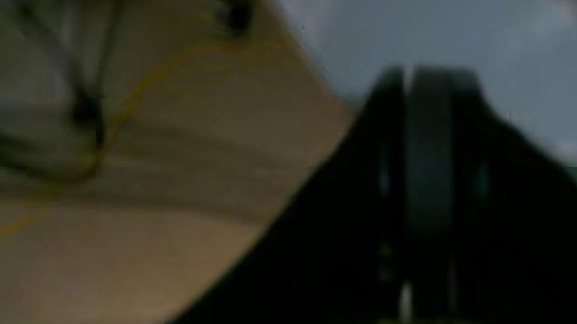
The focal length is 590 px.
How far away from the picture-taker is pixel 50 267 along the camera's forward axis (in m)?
1.362

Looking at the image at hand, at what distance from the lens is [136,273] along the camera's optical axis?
1.264 metres

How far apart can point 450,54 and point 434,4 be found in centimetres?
2.5

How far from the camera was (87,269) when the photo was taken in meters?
1.316

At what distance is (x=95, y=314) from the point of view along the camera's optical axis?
4.281 ft

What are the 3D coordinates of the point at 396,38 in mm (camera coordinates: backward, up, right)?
(-257, 55, 48)

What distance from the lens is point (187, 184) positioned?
1.223 metres

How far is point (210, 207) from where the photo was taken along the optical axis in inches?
47.10

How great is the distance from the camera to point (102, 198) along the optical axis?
131.3 centimetres

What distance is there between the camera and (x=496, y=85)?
0.748 feet

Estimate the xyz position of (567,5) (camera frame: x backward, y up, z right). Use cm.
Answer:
(-21.7, 6.3, 11.1)

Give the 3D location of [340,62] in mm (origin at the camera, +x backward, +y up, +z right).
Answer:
(-269, 45, 24)

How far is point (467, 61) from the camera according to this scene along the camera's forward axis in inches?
9.32
